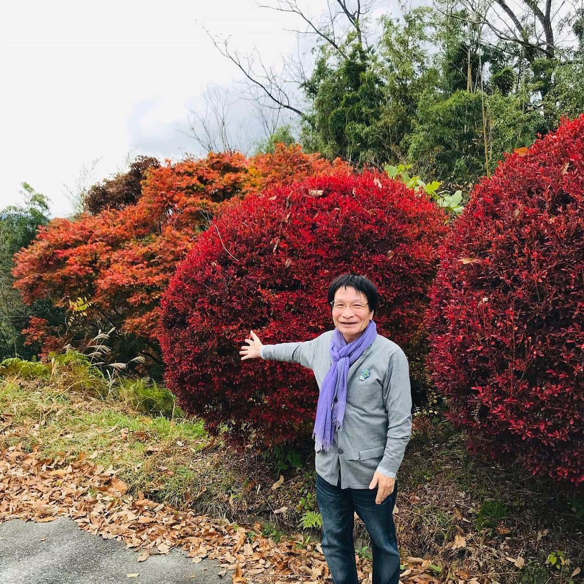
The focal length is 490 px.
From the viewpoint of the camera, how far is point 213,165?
726 centimetres

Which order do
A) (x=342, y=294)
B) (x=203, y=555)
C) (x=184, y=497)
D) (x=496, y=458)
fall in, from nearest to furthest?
1. (x=342, y=294)
2. (x=496, y=458)
3. (x=203, y=555)
4. (x=184, y=497)

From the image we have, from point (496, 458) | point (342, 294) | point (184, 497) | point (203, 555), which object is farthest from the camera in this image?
point (184, 497)

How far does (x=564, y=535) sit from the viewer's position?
2.89m

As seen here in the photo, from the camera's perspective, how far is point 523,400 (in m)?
2.40

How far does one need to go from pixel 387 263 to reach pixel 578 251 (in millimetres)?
1289

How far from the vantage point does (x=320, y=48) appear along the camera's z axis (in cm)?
1688

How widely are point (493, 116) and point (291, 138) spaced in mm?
7174

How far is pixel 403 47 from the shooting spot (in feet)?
48.9

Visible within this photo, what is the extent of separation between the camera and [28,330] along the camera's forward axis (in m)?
8.48

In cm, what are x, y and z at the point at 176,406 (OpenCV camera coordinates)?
(-139, 138, 591)

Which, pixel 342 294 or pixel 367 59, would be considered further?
pixel 367 59

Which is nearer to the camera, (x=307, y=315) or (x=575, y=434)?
(x=575, y=434)

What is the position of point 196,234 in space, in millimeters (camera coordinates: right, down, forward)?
(-1319, -791, 6754)

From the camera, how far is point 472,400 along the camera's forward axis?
255 centimetres

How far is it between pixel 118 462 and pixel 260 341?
2.23 meters

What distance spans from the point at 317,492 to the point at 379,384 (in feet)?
2.06

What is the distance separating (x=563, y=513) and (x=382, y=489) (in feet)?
5.47

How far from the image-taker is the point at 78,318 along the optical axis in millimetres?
8414

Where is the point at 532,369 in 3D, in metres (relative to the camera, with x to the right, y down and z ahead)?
(1.19, 0.38, 2.44)

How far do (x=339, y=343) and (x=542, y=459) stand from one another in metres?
1.19

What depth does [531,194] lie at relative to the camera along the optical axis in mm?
2746

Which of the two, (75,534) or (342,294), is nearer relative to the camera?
(342,294)
